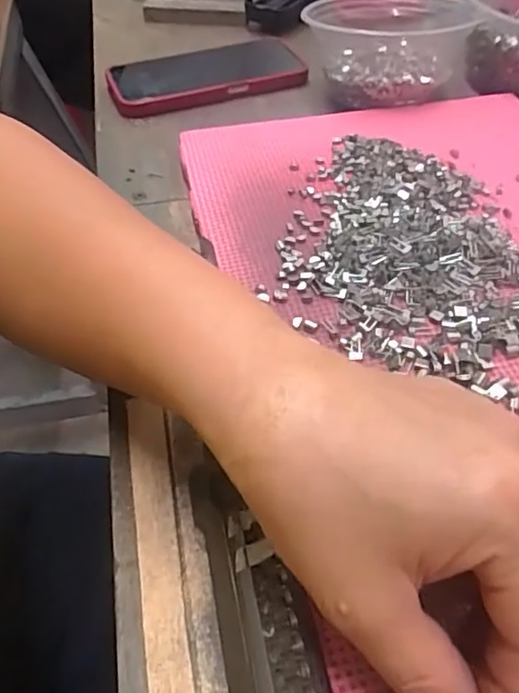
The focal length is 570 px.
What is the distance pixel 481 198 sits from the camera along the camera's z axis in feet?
1.159

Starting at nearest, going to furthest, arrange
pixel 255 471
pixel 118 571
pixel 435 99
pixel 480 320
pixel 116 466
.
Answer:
pixel 255 471 < pixel 118 571 < pixel 116 466 < pixel 480 320 < pixel 435 99

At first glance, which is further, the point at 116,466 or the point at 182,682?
the point at 116,466

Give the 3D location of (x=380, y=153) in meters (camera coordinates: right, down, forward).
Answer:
(0.081, -0.130, 0.374)

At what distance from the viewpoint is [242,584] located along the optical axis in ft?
0.678

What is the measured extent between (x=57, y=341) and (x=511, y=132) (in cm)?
35.3

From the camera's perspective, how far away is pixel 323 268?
0.311 meters

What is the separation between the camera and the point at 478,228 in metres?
0.319

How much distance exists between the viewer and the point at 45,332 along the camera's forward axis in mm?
240

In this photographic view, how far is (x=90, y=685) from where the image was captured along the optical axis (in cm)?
34.4

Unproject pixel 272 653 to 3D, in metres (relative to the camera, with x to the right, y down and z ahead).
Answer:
(0.004, 0.099, 0.190)

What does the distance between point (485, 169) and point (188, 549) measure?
12.01 inches

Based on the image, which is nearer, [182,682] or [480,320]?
[182,682]

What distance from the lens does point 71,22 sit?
3.376ft

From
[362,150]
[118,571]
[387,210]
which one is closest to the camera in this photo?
[118,571]

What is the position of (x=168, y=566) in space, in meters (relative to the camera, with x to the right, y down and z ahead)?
(-0.036, 0.086, 0.229)

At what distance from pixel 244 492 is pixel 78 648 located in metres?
0.254

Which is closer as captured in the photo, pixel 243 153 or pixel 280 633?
pixel 280 633

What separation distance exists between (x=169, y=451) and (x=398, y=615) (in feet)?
0.440

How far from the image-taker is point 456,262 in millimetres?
305

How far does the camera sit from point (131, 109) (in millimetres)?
450

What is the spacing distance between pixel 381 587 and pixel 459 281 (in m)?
0.193

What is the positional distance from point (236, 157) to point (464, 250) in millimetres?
171
